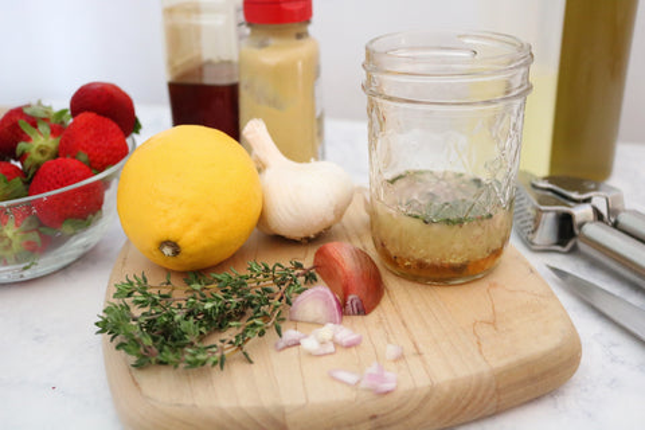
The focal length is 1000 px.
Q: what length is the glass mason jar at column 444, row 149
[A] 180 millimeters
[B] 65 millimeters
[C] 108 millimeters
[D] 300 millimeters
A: [C]
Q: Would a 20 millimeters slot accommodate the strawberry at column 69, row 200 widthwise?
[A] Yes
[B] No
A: [B]
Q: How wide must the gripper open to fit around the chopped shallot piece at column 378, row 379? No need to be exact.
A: 10 millimeters
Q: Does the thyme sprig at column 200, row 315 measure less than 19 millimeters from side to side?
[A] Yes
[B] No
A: [B]
